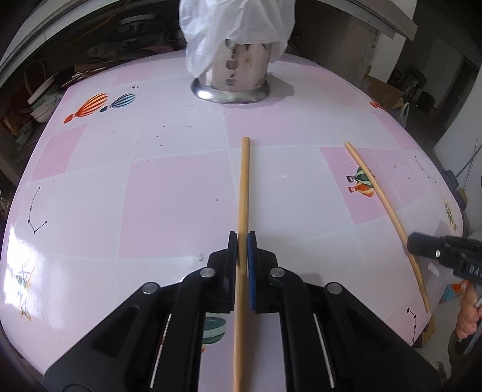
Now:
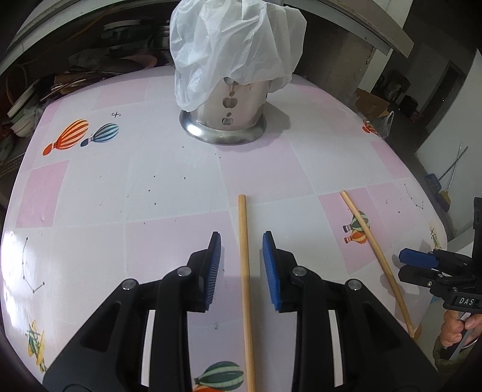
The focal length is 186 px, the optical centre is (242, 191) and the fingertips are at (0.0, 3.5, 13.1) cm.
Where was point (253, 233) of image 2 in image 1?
[254, 171]
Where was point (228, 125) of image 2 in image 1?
[233, 86]
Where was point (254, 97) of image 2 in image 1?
[255, 63]
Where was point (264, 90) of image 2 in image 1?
[264, 57]
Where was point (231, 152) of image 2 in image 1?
[235, 109]
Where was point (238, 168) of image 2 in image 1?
[241, 120]
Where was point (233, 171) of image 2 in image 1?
[236, 122]
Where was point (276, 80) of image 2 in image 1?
[273, 45]
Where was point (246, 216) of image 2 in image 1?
[249, 154]
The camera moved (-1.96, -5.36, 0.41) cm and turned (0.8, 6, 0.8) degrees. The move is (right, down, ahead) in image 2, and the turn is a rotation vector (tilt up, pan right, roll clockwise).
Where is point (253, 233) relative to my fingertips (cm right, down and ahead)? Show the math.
Same point in image 1: (254, 171)
Lens distortion: small
Without the rotation = (254, 171) rotated by (-0.8, -6, -0.8) degrees = (234, 174)
Parallax in y = 174 - 233 = -59 px
Pixels from centre = 174 - 191 = -17 px
Depth = (focal length * move down - pixels from centre * move ahead) / parallax = (186 * (-5.36) - (-17) * 0.41) / (-59) = (-996.96 - (-6.97)) / (-59) = -989.99 / (-59) = 16.8 cm
Right of the camera = (x - centre x) * depth / focal length = (253 - 242) * 16.8 / 186 = 1.0 cm
Down from the camera = (y - centre y) * depth / focal length = (233 - 191) * 16.8 / 186 = 3.8 cm
Offset = (right, down, depth) - fingertips = (1.0, 3.8, 16.8) - (0.0, 3.5, 13.1) = (1.0, 0.3, 3.7) cm
If I closed now, would that point be between the fingertips? no
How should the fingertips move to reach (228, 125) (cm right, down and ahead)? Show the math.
Same point in image 1: (233, 86)
Lens distortion: too large to triangulate
Estimated depth ~ 20.3 cm
Right of the camera ~ -1.6 cm
Down from the camera ~ -7.6 cm
Offset = (right, down, depth) - fingertips = (-1.6, -7.6, 20.3) - (0.0, 3.5, 13.1) = (-1.6, -11.1, 7.2) cm
If I closed now, would that point be between the fingertips? no
